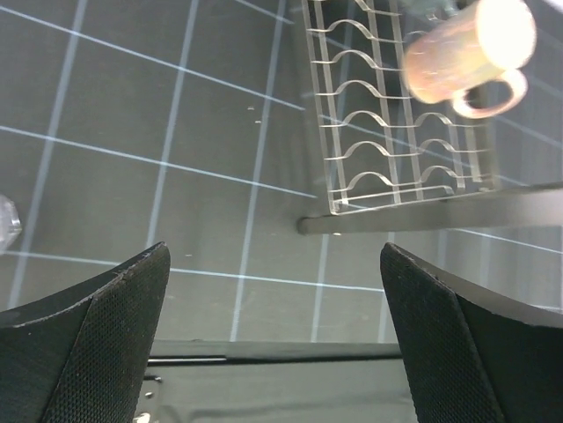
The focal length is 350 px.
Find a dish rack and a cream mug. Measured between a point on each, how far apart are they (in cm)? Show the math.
Dish rack: pixel (396, 150), depth ≈ 44.9 cm
Cream mug: pixel (481, 44), depth ≈ 35.8 cm
Offset across the image ≈ 11.2 cm
Depth offset = 44.9 - 35.8 = 9.1 cm
Straight-line distance = √(offset across the image² + depth offset²) = √(11.2² + 9.1²) = 14.4 cm
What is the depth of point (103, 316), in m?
0.093
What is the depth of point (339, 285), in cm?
44.8
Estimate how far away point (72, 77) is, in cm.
33.2
